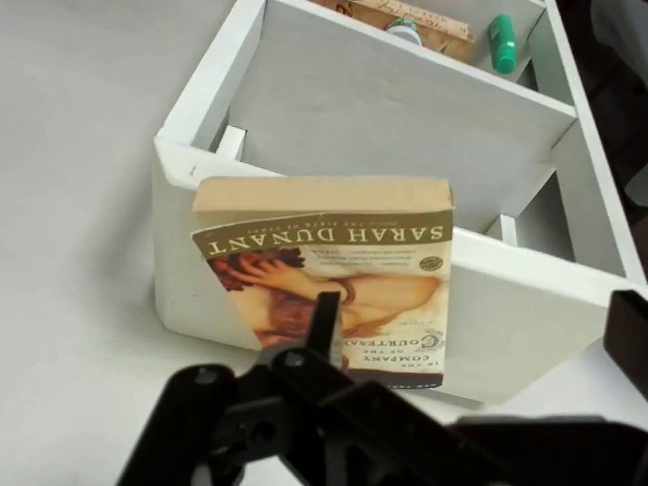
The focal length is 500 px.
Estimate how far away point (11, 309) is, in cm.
36.9
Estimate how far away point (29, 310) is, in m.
0.374
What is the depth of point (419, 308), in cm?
30.0
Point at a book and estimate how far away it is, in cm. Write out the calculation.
Pixel: (298, 247)
Endpoints: (212, 273), (449, 285)
Span in the image = sqrt((449 - 212)^2 + (285 - 273)^2) = 237 px
Real span ≈ 13.2 cm
Distance = focal length * real span / span in the image = 500 * 13.2 / 237 = 27.8 cm
